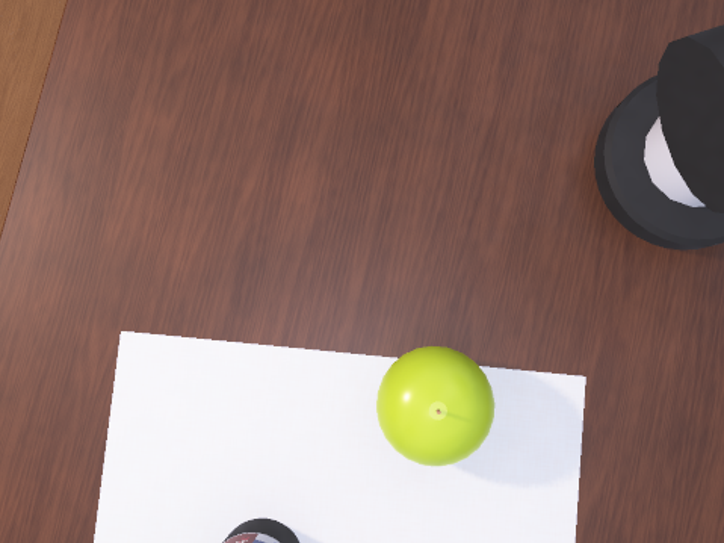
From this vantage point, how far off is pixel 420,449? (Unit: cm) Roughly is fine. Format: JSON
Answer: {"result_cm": 49}
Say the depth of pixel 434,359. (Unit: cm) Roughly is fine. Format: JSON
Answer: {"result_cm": 50}
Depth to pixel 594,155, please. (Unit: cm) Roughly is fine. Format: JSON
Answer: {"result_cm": 56}
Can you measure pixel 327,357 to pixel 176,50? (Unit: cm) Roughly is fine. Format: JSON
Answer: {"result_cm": 26}
